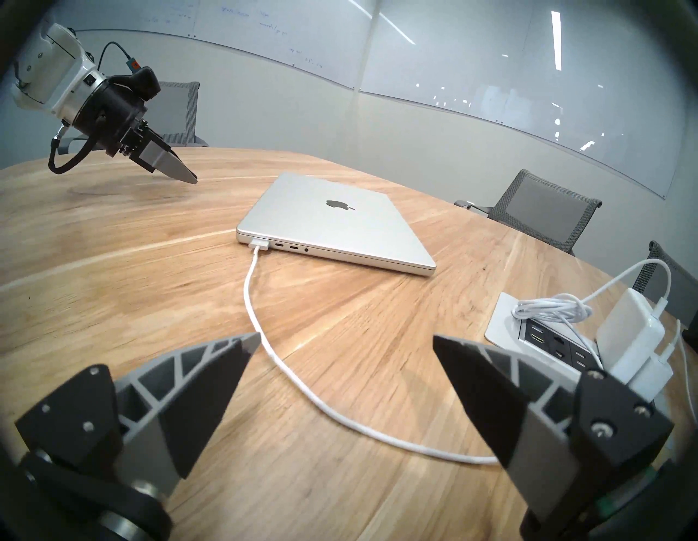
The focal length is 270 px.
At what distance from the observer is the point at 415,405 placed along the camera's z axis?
152mm

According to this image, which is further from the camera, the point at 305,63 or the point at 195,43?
the point at 305,63

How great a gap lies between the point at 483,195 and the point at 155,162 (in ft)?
8.48

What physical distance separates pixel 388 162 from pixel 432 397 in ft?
9.53

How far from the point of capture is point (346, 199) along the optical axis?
448mm

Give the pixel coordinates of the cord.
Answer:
(248, 299)

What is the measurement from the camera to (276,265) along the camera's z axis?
0.820 feet

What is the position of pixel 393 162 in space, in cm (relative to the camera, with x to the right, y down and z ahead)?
(51.1, -108.4, 274.8)

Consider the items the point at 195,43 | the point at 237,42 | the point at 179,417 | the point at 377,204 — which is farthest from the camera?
the point at 237,42

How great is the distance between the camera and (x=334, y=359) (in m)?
0.17

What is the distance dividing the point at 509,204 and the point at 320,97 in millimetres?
2071

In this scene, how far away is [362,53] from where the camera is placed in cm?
256.9

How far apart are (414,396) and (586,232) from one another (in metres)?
2.65

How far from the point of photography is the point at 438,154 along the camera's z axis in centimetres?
247.5

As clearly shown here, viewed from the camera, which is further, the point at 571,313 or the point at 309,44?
the point at 309,44

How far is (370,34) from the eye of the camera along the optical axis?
8.192ft

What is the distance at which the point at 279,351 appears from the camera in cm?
16.4

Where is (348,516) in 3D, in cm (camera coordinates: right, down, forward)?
(0.1, 10.5, 9.4)
